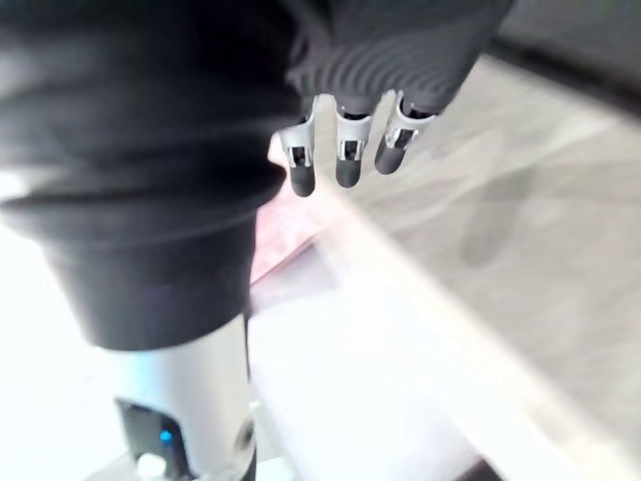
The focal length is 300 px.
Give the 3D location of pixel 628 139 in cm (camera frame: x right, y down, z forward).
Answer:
(17.7, -6.2, 16.2)

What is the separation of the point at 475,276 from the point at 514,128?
132mm

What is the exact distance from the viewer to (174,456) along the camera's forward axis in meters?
0.07

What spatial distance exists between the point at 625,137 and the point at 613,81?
48 mm

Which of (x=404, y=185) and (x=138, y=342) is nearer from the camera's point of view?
(x=138, y=342)

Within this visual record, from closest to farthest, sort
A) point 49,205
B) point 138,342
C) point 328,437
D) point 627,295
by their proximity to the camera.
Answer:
point 49,205 < point 138,342 < point 627,295 < point 328,437

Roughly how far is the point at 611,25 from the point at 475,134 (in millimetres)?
145

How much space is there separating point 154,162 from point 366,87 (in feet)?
0.18

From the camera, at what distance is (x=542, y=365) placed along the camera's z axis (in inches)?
3.71

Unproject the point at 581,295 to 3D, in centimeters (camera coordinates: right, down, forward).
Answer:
(9.1, 1.5, 10.0)

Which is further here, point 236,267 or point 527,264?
point 527,264

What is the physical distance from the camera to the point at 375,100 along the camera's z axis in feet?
0.31

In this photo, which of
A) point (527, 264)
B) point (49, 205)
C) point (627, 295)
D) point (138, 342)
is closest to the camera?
point (49, 205)

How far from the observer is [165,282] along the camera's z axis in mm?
77

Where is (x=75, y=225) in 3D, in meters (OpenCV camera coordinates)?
(-0.036, -0.004, 0.047)

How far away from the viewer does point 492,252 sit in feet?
0.52

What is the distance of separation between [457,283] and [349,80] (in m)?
0.08

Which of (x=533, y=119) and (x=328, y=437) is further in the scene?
(x=328, y=437)

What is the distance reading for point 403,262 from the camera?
0.17 metres

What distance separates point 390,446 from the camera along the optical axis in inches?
20.40

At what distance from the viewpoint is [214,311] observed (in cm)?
8.7

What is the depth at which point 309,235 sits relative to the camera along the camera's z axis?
0.69 m

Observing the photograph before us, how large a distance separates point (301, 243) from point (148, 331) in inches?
24.09
